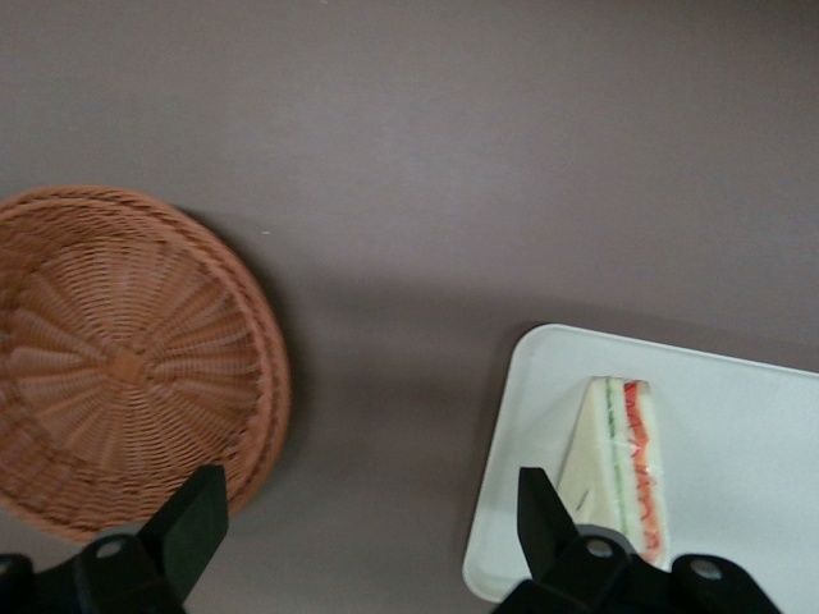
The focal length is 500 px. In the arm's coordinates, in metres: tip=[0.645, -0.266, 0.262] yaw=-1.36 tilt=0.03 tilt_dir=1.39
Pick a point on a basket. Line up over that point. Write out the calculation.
Basket: at (122, 363)
Going straight down, the gripper lands at: (406, 328)
Error right in the image ≈ -0.241 m
Error up in the image ≈ -0.026 m
Image right, in the arm's axes = (cos(yaw), sin(yaw)) = (cos(-1.36), sin(-1.36)) = (0.209, -0.978)
Image up, in the arm's axes = (-sin(yaw), cos(yaw)) = (0.978, 0.209)
Move = error right × image right + error up × image up = -0.241 × (0.209, -0.978) + (-0.026) × (0.978, 0.209) = (-0.076, 0.230) m
New position = tip + move = (0.645, -0.266) + (-0.076, 0.230) = (0.569, -0.036) m
Distance to move = √((-0.076)² + 0.230²) = 0.242 m
Lined up already (within 0.02 m)? 0.242 ≥ 0.02, so no
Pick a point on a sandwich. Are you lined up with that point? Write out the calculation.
Sandwich: at (621, 461)
Going straight down, the gripper lands at: (406, 328)
Error right in the image ≈ 0.164 m
Error up in the image ≈ -0.093 m
Image right, in the arm's axes = (cos(yaw), sin(yaw)) = (cos(-1.36), sin(-1.36)) = (0.209, -0.978)
Image up, in the arm's axes = (-sin(yaw), cos(yaw)) = (0.978, 0.209)
Move = error right × image right + error up × image up = 0.164 × (0.209, -0.978) + (-0.093) × (0.978, 0.209) = (-0.057, -0.180) m
New position = tip + move = (0.645, -0.266) + (-0.057, -0.180) = (0.588, -0.446) m
Distance to move = √((-0.057)² + (-0.180)²) = 0.189 m
Lined up (within 0.02 m)? 0.189 ≥ 0.02, so no
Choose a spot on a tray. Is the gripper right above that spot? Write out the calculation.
Tray: at (731, 435)
Going straight down, the gripper lands at: (406, 328)
Error right in the image ≈ 0.282 m
Error up in the image ≈ -0.098 m
Image right, in the arm's axes = (cos(yaw), sin(yaw)) = (cos(-1.36), sin(-1.36)) = (0.209, -0.978)
Image up, in the arm's axes = (-sin(yaw), cos(yaw)) = (0.978, 0.209)
Move = error right × image right + error up × image up = 0.282 × (0.209, -0.978) + (-0.098) × (0.978, 0.209) = (-0.037, -0.296) m
New position = tip + move = (0.645, -0.266) + (-0.037, -0.296) = (0.608, -0.562) m
Distance to move = √((-0.037)² + (-0.296)²) = 0.298 m
Lined up (within 0.02 m)? 0.298 ≥ 0.02, so no
